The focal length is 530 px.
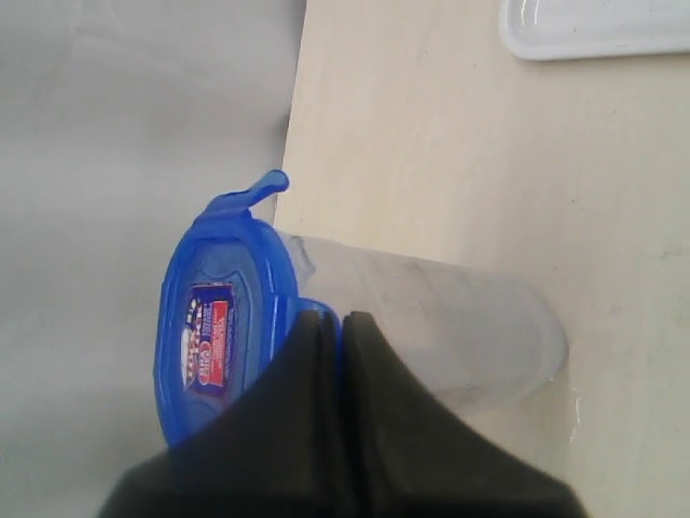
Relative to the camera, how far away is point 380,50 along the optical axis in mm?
393

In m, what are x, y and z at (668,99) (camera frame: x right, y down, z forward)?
(0.142, -0.059, 0.233)

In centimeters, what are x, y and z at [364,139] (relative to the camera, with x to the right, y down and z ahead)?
(1.6, -7.1, 39.6)

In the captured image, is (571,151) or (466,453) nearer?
(466,453)

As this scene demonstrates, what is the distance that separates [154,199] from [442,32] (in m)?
0.251

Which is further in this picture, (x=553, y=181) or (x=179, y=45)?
(x=179, y=45)

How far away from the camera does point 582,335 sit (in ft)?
0.827

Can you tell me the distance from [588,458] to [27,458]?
1.238 feet

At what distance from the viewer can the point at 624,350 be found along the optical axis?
237mm

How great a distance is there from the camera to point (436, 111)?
341 mm

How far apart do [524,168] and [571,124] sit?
0.032 m

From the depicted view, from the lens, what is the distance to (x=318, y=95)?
1.488 feet

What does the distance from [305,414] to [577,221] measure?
0.223m

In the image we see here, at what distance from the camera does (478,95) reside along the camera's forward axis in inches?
12.41

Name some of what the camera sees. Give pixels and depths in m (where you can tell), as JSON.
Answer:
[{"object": "container", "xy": [453, 324]}, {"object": "blue lid", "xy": [221, 324], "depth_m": 0.167}]

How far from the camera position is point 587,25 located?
265 mm

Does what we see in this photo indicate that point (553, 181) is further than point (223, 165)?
No

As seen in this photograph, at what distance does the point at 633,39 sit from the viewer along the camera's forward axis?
9.56 inches
